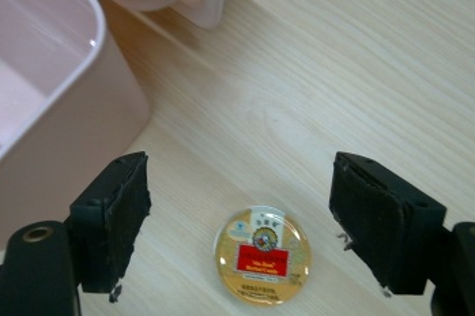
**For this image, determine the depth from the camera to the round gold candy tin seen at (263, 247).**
8.3 inches.

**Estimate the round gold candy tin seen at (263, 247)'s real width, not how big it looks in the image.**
2.6 inches.

